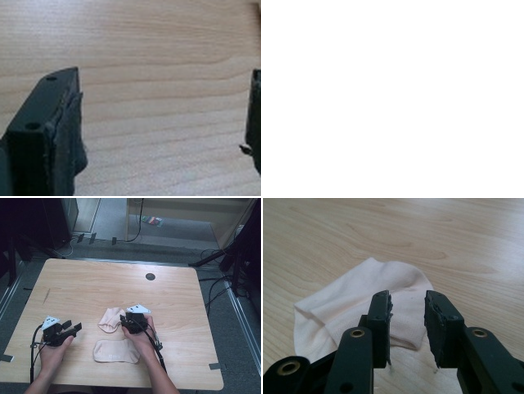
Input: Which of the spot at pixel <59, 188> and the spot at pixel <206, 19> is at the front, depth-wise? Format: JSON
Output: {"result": "spot at pixel <59, 188>"}
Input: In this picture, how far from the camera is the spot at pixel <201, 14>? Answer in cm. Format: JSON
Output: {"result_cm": 19.5}
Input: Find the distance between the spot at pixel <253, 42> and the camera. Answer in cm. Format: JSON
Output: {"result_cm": 19.5}
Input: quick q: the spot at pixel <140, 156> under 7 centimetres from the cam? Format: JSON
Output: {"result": false}
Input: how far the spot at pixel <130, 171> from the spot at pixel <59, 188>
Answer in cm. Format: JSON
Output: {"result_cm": 5.1}
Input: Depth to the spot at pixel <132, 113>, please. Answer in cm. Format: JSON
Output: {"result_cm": 14.0}
